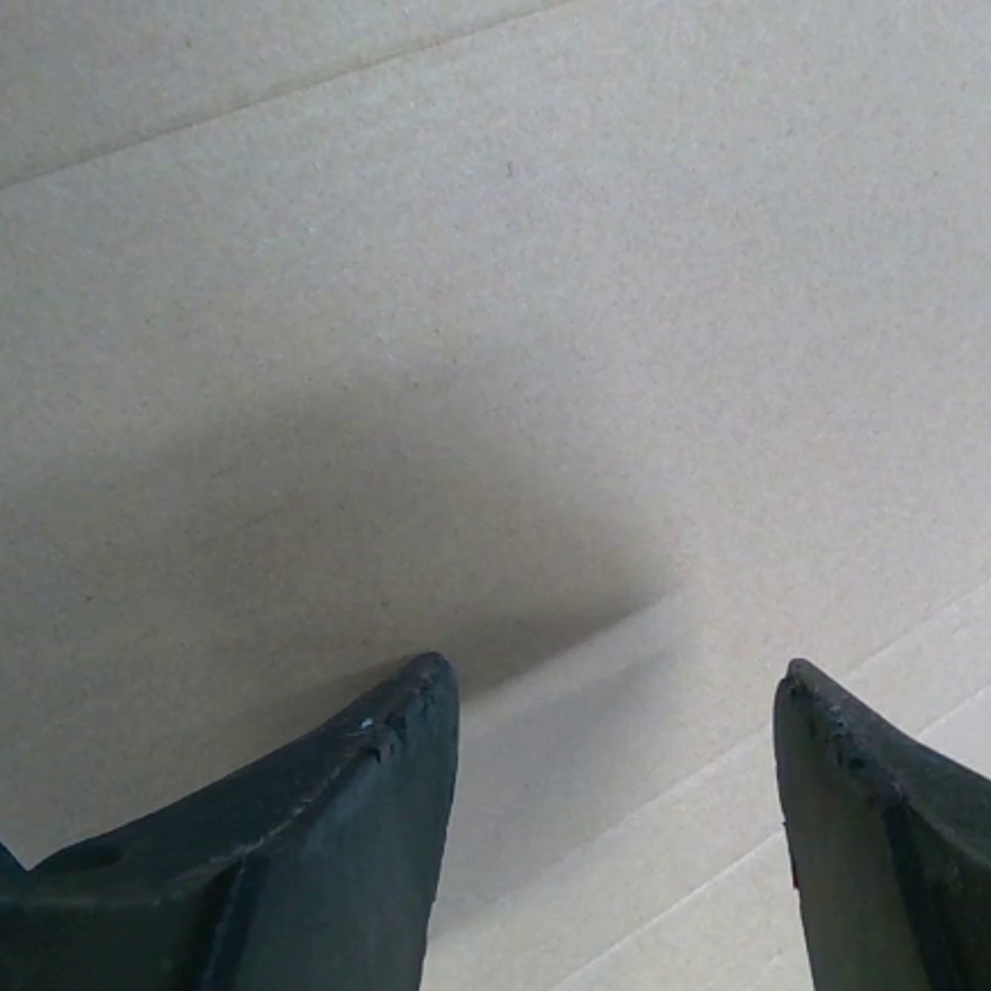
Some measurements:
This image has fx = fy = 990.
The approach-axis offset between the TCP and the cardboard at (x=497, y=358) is 3cm.
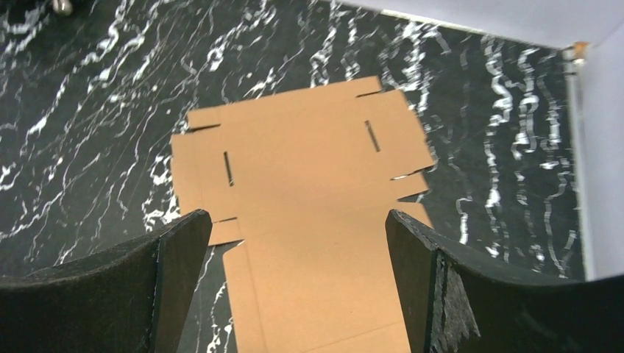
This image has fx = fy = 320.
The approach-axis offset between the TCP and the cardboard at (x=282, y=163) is 20cm.
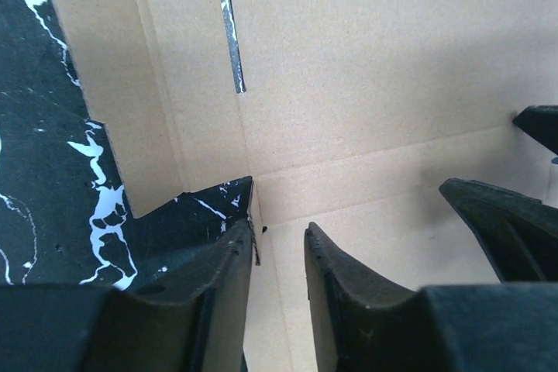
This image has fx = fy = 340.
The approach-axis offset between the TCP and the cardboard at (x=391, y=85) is 7cm.
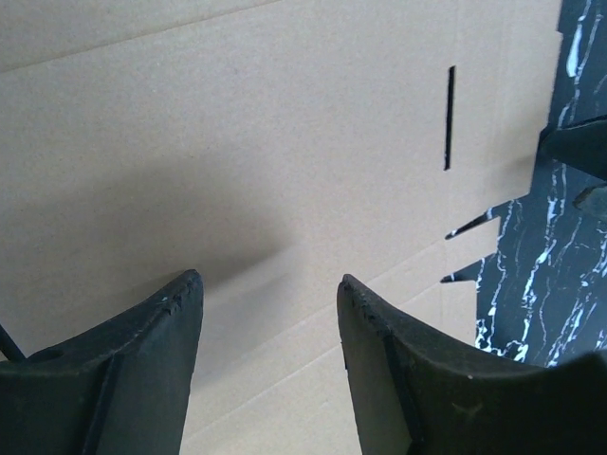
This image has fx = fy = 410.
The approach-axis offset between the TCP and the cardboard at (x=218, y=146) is 3cm.
